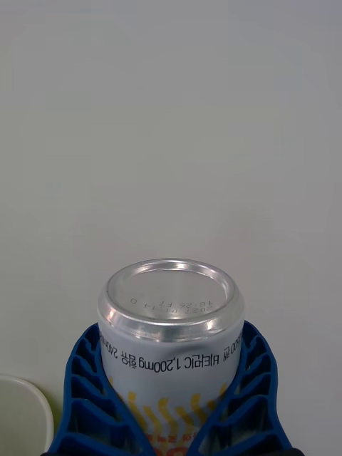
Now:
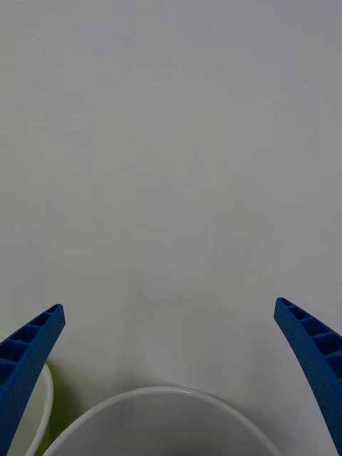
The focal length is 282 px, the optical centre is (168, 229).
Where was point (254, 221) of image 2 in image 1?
[238, 253]
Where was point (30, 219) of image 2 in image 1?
[27, 258]
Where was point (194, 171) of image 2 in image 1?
[179, 208]
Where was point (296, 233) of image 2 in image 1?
[277, 263]
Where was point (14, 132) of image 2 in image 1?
[9, 178]
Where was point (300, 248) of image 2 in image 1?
[282, 277]
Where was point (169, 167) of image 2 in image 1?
[155, 205]
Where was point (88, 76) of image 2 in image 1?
[76, 126]
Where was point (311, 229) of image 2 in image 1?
[292, 258]
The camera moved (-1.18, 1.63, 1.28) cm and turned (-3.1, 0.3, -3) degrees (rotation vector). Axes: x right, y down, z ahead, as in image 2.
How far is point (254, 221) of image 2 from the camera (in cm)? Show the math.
In image 1: (238, 253)
Lens distortion: small
With the camera's turn undone = (238, 253) rotated by (3.1, -0.3, 3) degrees = (235, 241)
Parallax in y = 241 - 221 = 20 px
Pixels from centre = 241 - 229 = 12 px
Depth = (focal length · move down - pixels from centre · move ahead) / parallax = (282 · 1.63 - 12 · 1.28) / 20 = (459.66 - 15.36) / 20 = 444.3 / 20 = 22.2 cm
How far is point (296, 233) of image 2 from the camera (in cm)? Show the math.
In image 1: (277, 263)
Lens distortion: small
With the camera's turn undone = (277, 263) rotated by (3.1, -0.3, 3) degrees = (273, 253)
Parallax in x = 273 - 296 = -23 px
Pixels from centre = 273 - 168 = 105 px
Depth = (focal length · move right - pixels from centre · move ahead) / parallax = (282 · (-1.18) - 105 · 1.28) / (-23) = (-332.76 - 134.4) / (-23) = -467.16 / (-23) = 20.3 cm
